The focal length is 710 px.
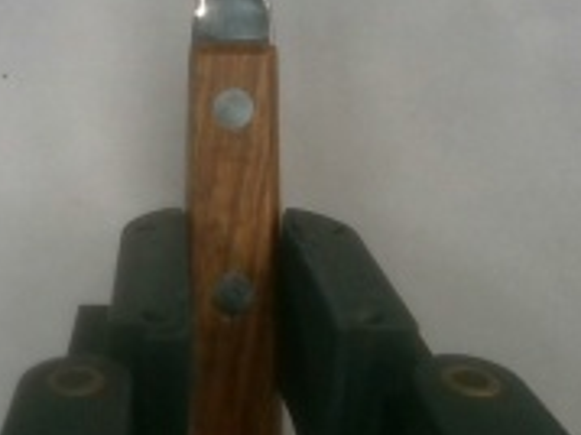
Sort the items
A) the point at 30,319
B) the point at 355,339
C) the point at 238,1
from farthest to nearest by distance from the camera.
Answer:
the point at 30,319 → the point at 238,1 → the point at 355,339

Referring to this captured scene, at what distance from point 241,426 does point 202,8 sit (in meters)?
0.05

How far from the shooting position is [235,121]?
0.09 m

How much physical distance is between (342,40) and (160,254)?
7.6 centimetres

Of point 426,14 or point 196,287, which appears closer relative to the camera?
point 196,287

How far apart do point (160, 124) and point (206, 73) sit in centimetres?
5.3

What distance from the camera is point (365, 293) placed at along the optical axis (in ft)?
0.26

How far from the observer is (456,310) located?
0.447ft

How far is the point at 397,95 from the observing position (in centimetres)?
14.2

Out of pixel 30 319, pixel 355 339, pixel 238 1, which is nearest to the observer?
pixel 355 339

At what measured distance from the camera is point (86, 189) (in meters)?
0.13

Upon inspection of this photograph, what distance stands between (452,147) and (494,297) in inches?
1.14

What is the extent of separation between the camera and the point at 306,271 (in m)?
0.08

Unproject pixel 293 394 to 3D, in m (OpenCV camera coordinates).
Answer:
(0.000, 0.021, 0.083)

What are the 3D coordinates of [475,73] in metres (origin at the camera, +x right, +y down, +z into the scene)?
(0.035, -0.028, 0.144)

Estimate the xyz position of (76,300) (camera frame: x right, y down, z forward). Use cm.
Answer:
(-4.1, 1.6, 12.9)

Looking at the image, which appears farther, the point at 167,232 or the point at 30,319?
the point at 30,319

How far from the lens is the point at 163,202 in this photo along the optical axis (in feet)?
0.44

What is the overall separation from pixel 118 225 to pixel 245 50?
0.190ft

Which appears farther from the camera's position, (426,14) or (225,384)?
(426,14)

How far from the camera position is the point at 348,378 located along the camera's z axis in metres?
0.07

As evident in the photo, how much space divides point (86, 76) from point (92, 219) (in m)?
0.03

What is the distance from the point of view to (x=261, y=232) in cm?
8.7
